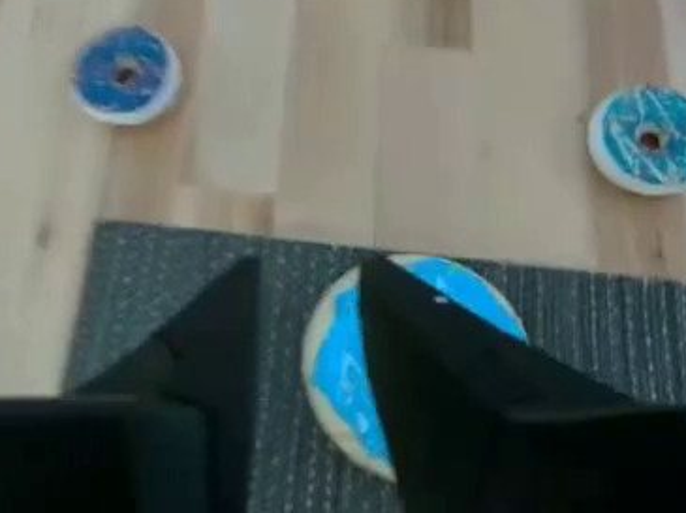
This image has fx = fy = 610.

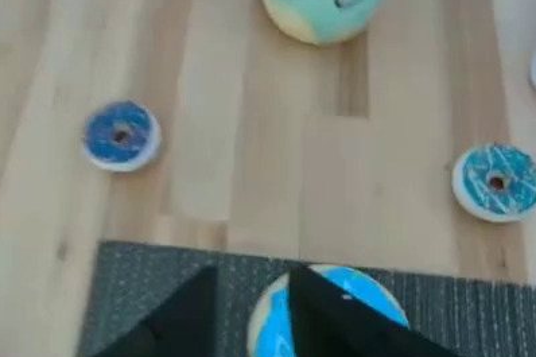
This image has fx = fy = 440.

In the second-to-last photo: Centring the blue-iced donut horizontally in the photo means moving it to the left.
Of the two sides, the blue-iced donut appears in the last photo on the right.
